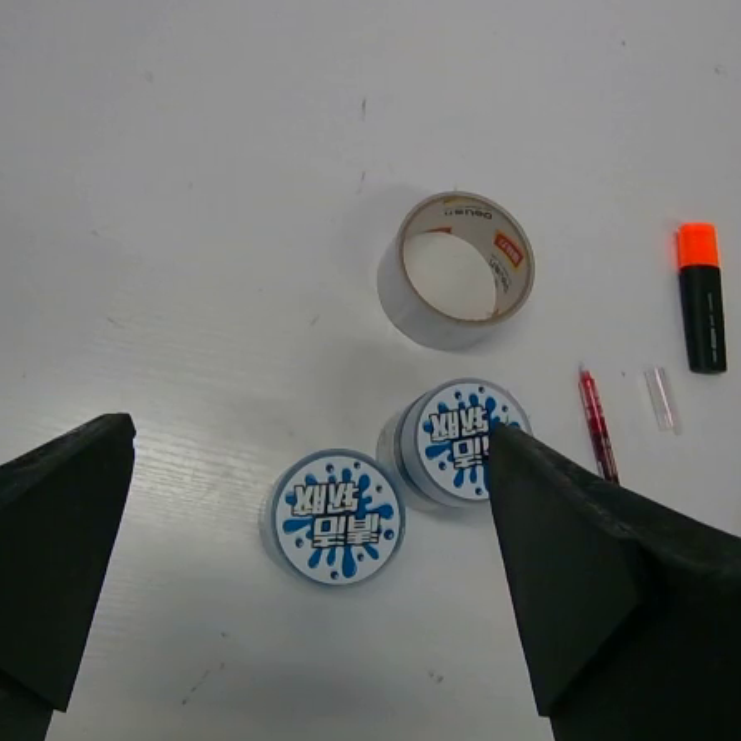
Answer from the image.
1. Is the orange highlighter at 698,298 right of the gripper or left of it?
The answer is right.
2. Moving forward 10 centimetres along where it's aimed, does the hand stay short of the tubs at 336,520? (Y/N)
N
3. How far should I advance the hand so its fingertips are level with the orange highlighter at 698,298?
22.9 centimetres along the approach axis.
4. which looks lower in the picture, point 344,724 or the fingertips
Point 344,724 is lower in the picture.
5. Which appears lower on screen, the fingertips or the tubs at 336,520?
The tubs at 336,520 is lower in the 2D image.
